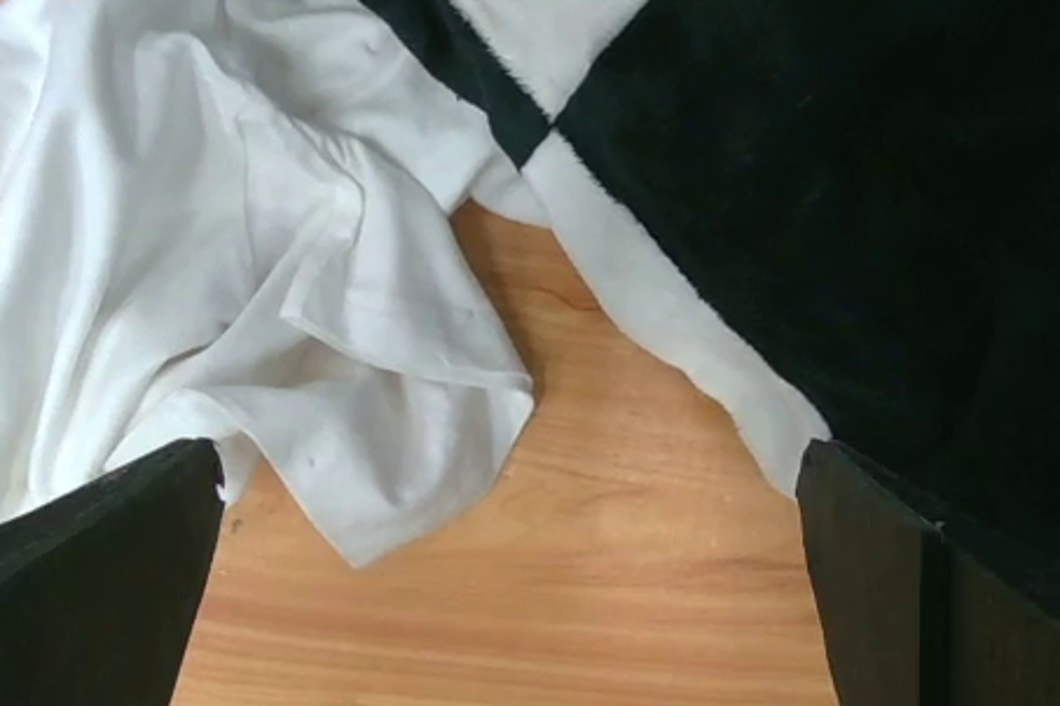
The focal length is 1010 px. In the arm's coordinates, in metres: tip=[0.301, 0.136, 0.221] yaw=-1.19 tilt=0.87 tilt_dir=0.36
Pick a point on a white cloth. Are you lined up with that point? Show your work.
White cloth: at (122, 260)
Going straight down, the gripper lands at: (513, 394)
Offset right in the image ~ -0.115 m
Offset up in the image ~ 0.041 m
Image right, in the arm's axes = (cos(yaw), sin(yaw)) = (cos(-1.19), sin(-1.19)) = (0.372, -0.928)
Image up, in the arm's axes = (-sin(yaw), cos(yaw)) = (0.928, 0.372)
Move = offset right * image right + offset up * image up = -0.115 * (0.372, -0.928) + 0.041 * (0.928, 0.372) = (-0.005, 0.122) m
Goal = tip + move = (0.301, 0.136) + (-0.005, 0.122) = (0.296, 0.258) m
Distance to move = sqrt((-0.005)**2 + 0.122**2) = 0.122 m
Lined up (within 0.02 m)? 0.122 >= 0.02, so no
